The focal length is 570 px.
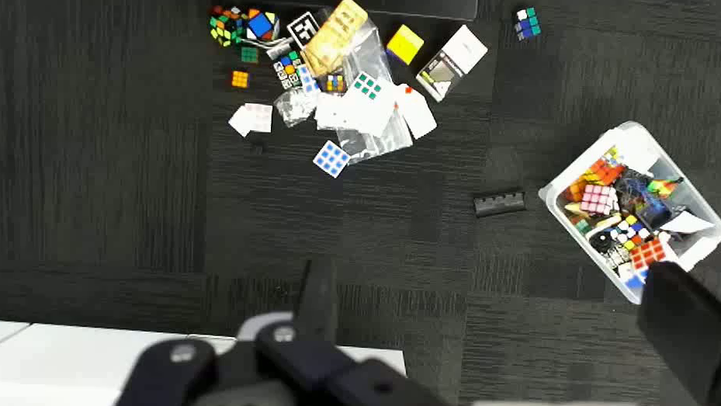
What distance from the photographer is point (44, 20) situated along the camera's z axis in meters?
1.275

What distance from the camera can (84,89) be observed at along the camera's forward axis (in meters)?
1.293

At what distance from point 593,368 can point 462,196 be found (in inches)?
21.54

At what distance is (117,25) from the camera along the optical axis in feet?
4.181

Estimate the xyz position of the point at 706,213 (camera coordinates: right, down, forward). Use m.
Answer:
(0.733, 0.023, 1.178)

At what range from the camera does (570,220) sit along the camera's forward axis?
1.260 m

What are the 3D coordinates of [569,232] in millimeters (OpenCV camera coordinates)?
(460, 65, 1235)

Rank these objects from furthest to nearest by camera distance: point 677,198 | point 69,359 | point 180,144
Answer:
point 180,144 > point 677,198 > point 69,359

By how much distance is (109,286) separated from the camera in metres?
1.353

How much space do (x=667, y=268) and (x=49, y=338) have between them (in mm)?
1273

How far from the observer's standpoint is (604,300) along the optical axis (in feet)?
4.444

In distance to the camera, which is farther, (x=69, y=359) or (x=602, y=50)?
(x=602, y=50)

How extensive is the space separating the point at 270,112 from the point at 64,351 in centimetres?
64.0

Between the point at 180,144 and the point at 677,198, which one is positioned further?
the point at 180,144

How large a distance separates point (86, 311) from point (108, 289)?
0.247 ft

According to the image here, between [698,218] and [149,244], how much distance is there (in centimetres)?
122.0

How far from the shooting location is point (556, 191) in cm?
124.3

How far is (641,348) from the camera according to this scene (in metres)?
1.368

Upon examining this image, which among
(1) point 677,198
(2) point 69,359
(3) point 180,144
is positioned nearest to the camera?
(2) point 69,359

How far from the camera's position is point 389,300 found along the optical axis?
1356mm

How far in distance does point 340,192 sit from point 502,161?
38.3cm

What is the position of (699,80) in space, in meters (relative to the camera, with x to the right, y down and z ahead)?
(0.775, -0.280, 1.282)

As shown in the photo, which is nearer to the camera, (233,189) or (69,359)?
(69,359)
